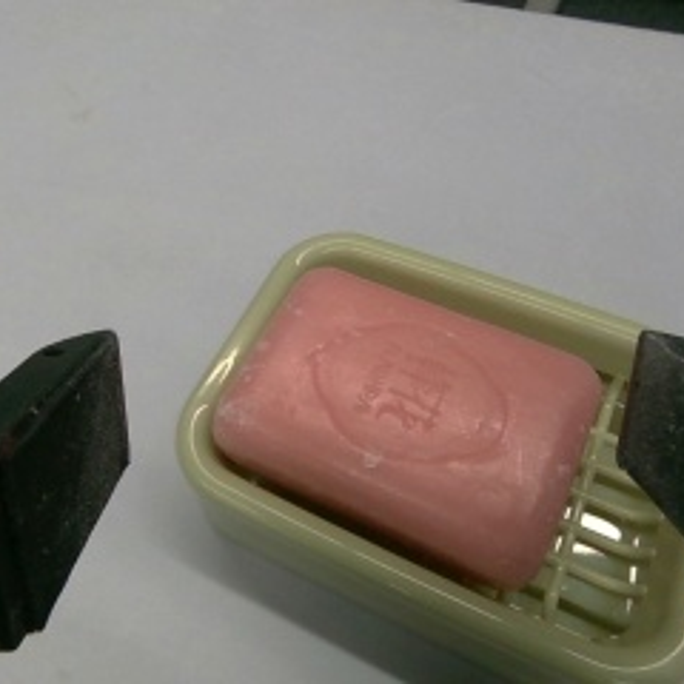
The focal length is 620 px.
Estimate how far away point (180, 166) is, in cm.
24.4
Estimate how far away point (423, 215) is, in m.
0.222
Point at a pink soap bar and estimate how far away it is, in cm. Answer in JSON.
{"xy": [403, 411], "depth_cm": 13.5}
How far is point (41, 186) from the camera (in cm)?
24.4
